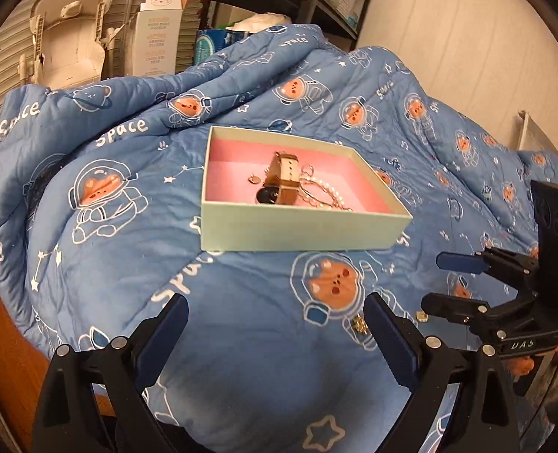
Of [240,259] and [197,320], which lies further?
[240,259]

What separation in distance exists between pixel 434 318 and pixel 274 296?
0.546 feet

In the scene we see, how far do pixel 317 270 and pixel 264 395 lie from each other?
0.11m

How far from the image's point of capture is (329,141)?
420mm

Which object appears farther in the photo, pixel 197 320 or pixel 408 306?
pixel 408 306

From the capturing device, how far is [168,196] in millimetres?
200

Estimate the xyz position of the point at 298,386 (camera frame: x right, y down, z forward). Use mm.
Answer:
(12, 97, 114)

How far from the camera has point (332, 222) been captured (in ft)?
0.60

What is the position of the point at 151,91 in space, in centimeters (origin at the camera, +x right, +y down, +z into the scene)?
(-18.3, -19.8, 24.9)

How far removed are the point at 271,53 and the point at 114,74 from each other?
1071 millimetres

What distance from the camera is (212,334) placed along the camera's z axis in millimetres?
125

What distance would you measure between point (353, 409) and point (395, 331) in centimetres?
8.0

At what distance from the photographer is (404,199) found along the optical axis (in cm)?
33.1

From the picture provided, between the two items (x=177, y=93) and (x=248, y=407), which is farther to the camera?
(x=177, y=93)

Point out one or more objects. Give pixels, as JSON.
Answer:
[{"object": "bracelet", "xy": [327, 194]}]

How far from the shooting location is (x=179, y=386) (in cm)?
9.7

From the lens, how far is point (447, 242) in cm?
28.6

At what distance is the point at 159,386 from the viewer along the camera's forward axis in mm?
96
